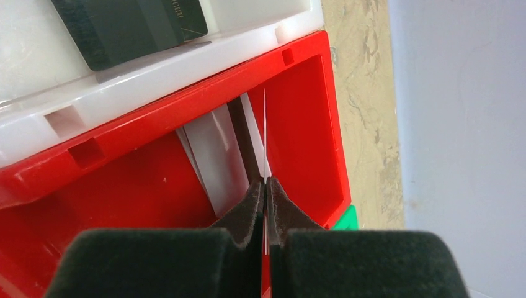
If the robot picked up the green bin near (x=345, y=221), which horizontal direction would it need to carry it to reach the thin card near (x=265, y=139)?
Answer:
left
How does the thin card near (x=265, y=139) compare with the white bin near (x=155, y=81) in distance from the camera? Answer closer or farther.
Answer:
farther
Relative to the white bin near (x=155, y=81), is the gripper on the right or the left in this photo?
Answer:
right
